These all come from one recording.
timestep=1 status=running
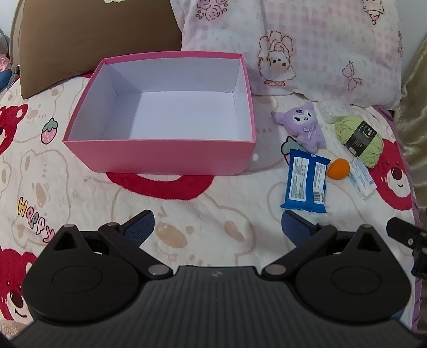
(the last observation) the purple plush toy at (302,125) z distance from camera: 36.3 cm
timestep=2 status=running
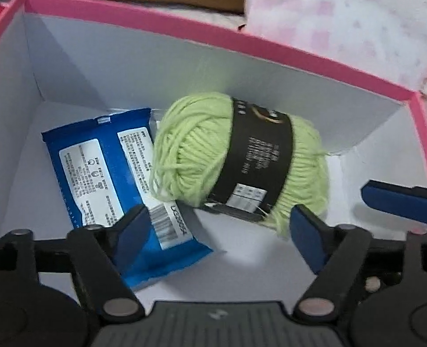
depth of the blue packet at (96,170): 21.4 cm
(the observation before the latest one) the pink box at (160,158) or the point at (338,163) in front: the pink box at (160,158)
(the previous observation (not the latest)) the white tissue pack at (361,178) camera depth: 33.4 cm
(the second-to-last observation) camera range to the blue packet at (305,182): 33.0 cm
